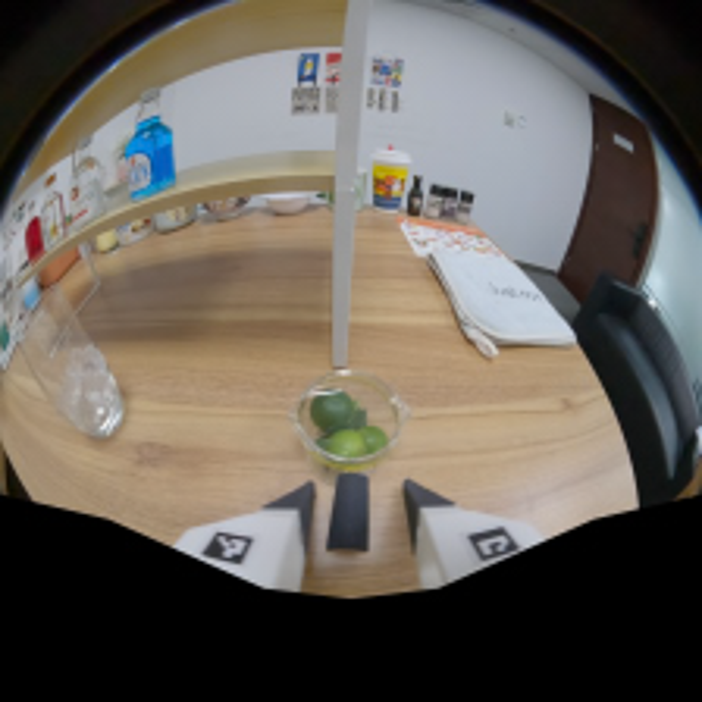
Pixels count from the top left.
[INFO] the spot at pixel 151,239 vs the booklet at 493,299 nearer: the booklet at 493,299
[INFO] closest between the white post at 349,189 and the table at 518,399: the white post
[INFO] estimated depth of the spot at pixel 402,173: 47.0 cm
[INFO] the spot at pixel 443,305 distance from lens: 31.5 cm
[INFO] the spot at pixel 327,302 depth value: 30.4 cm
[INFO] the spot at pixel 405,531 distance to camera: 14.7 cm
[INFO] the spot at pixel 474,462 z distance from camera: 18.2 cm
